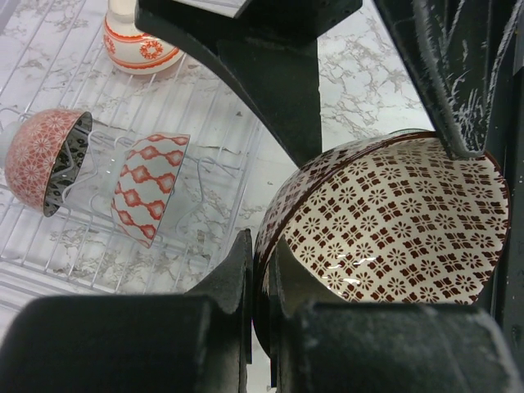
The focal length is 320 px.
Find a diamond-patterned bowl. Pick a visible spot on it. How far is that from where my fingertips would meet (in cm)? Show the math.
Where the fingertips would meet: pixel (263, 237), depth ~ 14.9 cm
Diamond-patterned bowl: pixel (148, 192), depth ~ 25.7 cm
Ahead = object depth - fingertip depth = 25.7 - 14.9 = 10.8 cm
Right of the fingertips ~ -9.3 cm
Down from the fingertips ~ -2.3 cm
Straight-line distance = sqrt(ahead**2 + right**2 + down**2) = sqrt(10.8**2 + (-9.3)**2 + (-2.3)**2) = 14.4 cm
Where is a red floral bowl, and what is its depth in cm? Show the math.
Pixel: (45, 160)
Edges: (30, 206), (50, 110)
Apparent size = sqrt((50 - 30)**2 + (206 - 110)**2) = 98 px
Physical size ~ 9.2 cm
Depth = focal length * physical size / apparent size = 320 * 9.2 / 98 = 30.0 cm
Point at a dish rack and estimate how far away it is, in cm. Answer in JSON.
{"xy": [197, 98], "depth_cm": 42.4}
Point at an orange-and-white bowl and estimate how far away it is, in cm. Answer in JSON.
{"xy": [140, 45], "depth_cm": 38.3}
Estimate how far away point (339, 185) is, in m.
0.154
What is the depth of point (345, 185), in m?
0.155
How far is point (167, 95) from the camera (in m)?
0.428
